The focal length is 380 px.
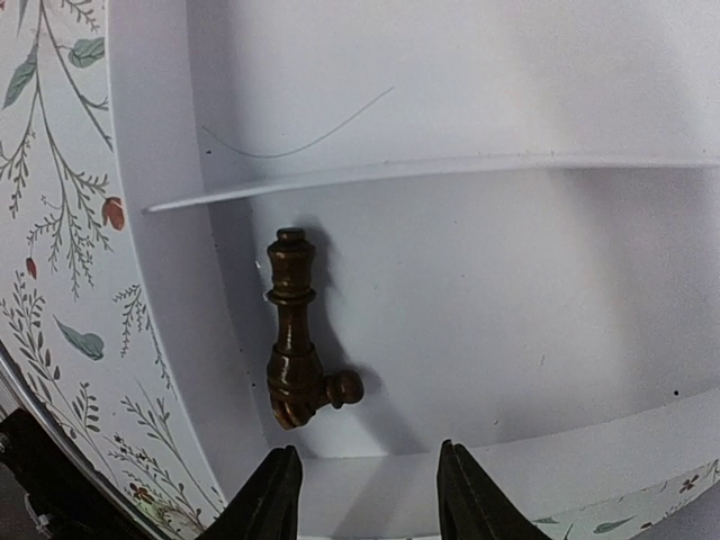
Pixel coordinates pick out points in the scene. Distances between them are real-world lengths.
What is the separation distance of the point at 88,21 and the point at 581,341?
20.0 centimetres

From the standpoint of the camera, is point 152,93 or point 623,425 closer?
point 152,93

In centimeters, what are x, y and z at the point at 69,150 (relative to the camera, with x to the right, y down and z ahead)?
(-10.2, -4.1, 10.3)

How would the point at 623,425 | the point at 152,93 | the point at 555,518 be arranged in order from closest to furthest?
the point at 152,93 → the point at 623,425 → the point at 555,518

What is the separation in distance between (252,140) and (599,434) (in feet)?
0.51

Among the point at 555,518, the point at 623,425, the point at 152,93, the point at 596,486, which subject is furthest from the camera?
the point at 555,518

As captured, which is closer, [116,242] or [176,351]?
[176,351]

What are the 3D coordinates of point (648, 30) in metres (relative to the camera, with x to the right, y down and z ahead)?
(0.090, -0.074, 0.081)

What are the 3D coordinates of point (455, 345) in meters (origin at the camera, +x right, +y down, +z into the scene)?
(0.029, 0.024, 0.114)

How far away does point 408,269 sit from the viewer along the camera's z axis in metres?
0.11

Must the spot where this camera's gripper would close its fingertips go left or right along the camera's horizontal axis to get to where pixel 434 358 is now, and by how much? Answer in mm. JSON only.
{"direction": "right", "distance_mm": 21}

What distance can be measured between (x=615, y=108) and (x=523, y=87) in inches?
1.22

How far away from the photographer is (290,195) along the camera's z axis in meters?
0.10

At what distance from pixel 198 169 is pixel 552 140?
3.96 inches

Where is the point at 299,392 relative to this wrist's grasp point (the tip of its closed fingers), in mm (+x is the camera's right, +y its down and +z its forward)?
(-19, -16, 13)

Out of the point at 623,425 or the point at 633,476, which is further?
the point at 623,425

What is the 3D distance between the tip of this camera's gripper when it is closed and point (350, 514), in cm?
3.3

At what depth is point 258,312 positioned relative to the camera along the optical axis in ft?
0.38

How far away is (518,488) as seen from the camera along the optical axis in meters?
0.10

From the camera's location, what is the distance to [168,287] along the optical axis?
0.271 feet

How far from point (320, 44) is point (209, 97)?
35 millimetres

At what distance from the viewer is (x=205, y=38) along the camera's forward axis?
0.09 metres

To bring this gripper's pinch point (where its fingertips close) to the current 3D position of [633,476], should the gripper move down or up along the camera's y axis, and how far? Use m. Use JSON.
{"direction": "down", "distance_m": 0.019}

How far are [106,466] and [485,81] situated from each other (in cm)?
23.0

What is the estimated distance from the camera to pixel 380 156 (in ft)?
0.32

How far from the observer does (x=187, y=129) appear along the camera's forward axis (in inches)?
3.71

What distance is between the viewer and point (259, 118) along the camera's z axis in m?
0.10
